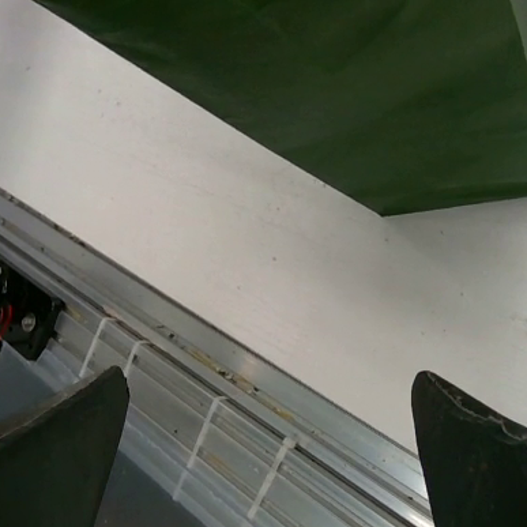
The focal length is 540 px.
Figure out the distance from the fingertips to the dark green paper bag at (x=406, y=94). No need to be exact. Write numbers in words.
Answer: Twelve centimetres
